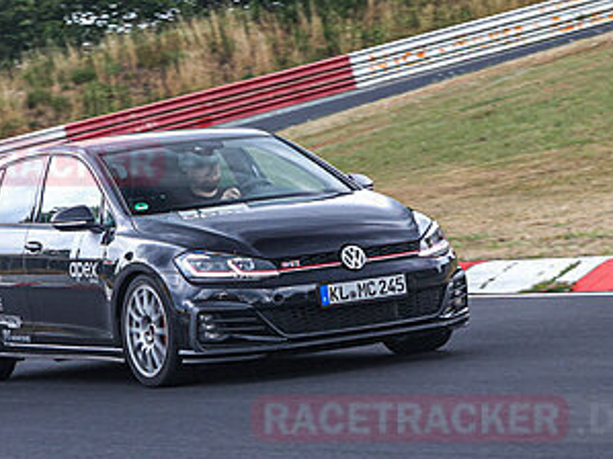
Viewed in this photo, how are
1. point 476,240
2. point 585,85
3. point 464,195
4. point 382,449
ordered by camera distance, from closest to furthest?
point 382,449 → point 476,240 → point 464,195 → point 585,85

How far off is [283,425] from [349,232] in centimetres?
209

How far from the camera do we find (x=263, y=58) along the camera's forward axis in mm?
48648

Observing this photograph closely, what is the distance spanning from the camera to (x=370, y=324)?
11.6m

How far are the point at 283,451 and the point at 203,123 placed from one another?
3415cm

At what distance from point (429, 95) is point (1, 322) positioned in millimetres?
24684

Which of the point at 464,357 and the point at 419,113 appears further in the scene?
the point at 419,113

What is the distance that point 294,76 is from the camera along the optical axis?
4518cm

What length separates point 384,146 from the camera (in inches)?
1211

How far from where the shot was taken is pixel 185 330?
11.6 meters

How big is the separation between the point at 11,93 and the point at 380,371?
35.9 metres

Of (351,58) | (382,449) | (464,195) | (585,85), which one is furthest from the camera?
(351,58)

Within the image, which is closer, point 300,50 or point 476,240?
point 476,240

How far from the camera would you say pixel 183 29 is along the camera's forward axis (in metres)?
49.9

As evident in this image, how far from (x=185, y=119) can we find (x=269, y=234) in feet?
105

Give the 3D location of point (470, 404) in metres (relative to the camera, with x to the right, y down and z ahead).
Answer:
(0.81, 0.87, 9.82)

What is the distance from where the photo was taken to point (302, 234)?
11.6 m

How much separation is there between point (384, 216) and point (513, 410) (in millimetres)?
2668

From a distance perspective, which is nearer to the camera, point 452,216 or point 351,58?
point 452,216

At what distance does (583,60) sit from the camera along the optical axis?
36.0 m

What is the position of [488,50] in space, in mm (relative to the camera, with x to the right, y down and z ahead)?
(4321, -4256, 46961)

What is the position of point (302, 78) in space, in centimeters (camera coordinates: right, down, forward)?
(-9, -342, 4526)

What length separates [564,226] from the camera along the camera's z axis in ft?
62.7
